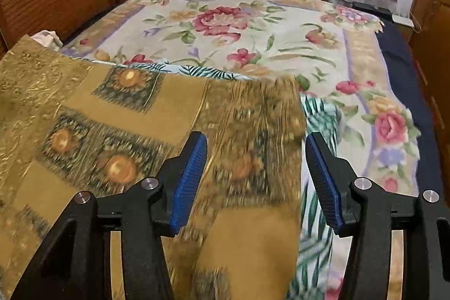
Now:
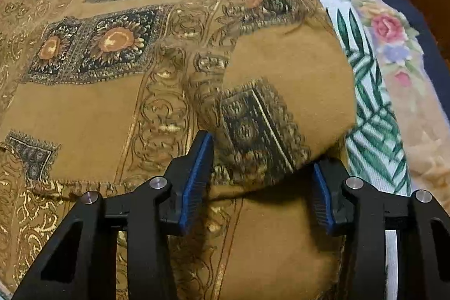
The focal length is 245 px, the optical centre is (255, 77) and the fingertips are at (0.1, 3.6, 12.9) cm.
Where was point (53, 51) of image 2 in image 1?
[65, 146]
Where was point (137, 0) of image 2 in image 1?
[143, 116]
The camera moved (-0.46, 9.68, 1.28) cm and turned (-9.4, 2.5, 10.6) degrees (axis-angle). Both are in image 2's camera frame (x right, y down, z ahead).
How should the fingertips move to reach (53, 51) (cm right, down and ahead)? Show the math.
In image 1: (65, 146)
Lens distortion: too large to triangulate
Depth by eye ~ 17.4 cm
Right of the camera ~ -19.2 cm
Down from the camera ~ -2.5 cm
Offset = (right, down, depth) - fingertips = (-19.2, -2.5, 17.4) - (0.1, 3.6, 12.9) = (-19.3, -6.1, 4.5) cm
Is that point where the fingertips would close? no
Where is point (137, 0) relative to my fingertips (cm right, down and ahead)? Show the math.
In image 1: (143, 116)
Lens distortion: too large to triangulate
Depth by eye ~ 21.1 cm
Right of the camera ~ -11.5 cm
Down from the camera ~ -7.6 cm
Offset = (right, down, depth) - fingertips = (-11.5, -7.6, 21.1) - (0.1, 3.6, 12.9) = (-11.6, -11.2, 8.2) cm
Is that point where the fingertips would close? no
